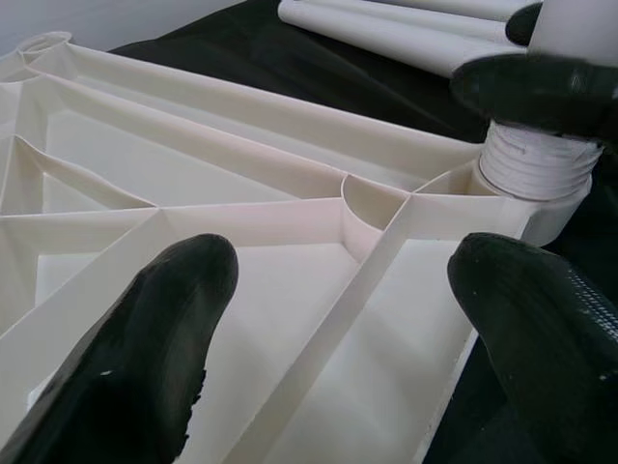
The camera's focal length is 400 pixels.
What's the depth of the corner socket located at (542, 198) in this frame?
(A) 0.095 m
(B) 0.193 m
B
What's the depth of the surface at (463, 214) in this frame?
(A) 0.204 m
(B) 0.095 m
A
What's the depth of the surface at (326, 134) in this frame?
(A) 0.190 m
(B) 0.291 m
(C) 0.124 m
B
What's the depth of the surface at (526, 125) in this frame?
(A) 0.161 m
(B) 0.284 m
A
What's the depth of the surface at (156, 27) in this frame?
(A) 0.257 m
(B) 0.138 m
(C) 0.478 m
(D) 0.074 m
C
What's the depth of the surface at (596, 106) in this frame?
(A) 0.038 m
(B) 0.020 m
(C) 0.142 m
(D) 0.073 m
C
